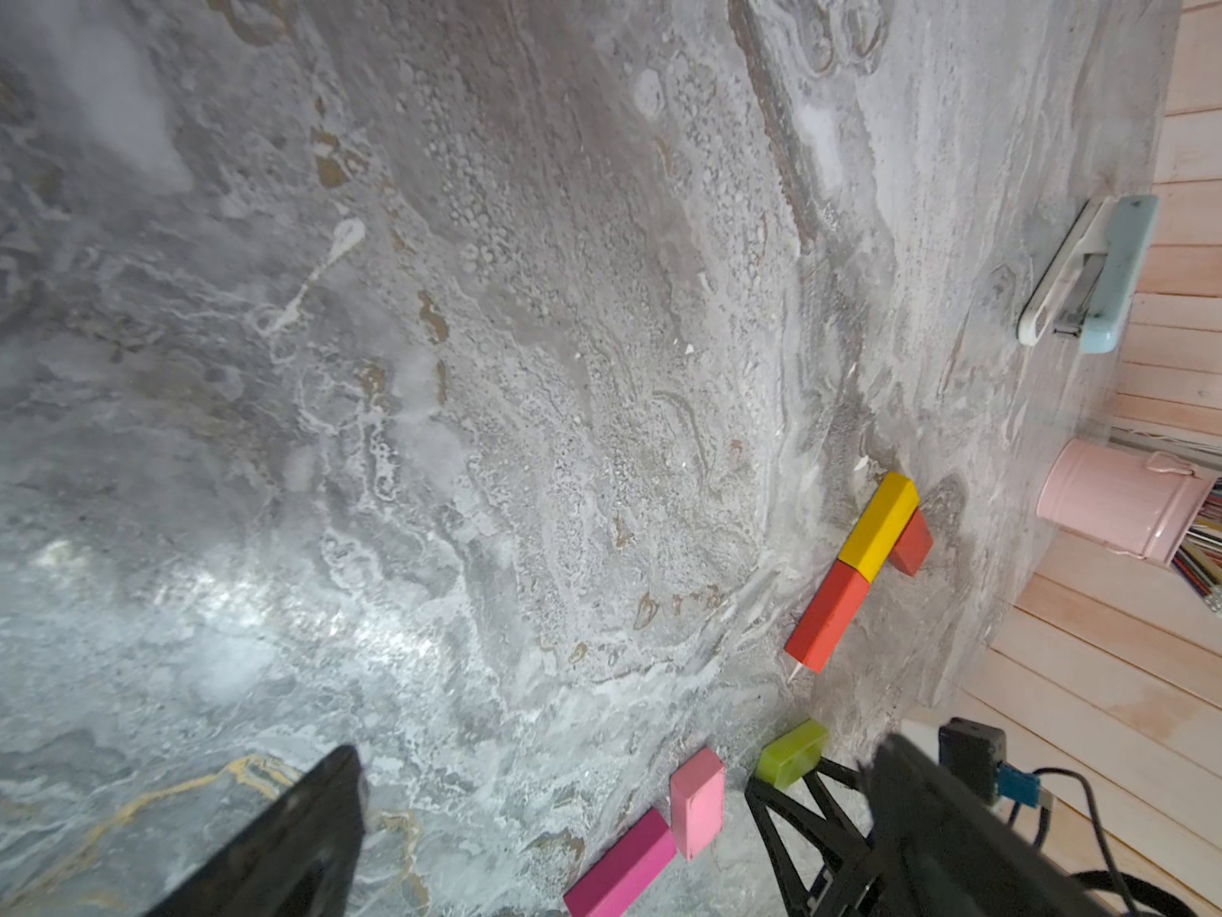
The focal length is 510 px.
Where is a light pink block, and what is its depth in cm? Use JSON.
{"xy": [696, 785], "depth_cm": 27.1}
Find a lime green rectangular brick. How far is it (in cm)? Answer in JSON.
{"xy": [793, 756], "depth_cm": 34.0}
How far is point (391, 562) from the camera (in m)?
0.139
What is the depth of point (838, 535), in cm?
29.9
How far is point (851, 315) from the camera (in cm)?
23.0
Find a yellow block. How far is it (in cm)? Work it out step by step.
Pixel: (894, 501)
Edge pixels: (855, 569), (908, 479)
Size in pixels = sqrt((908 - 855)^2 + (569 - 479)^2) = 104 px
Actual size ≈ 5.8 cm
Distance = focal length * actual size / size in pixels = 510 * 5.8 / 104 = 28.4 cm
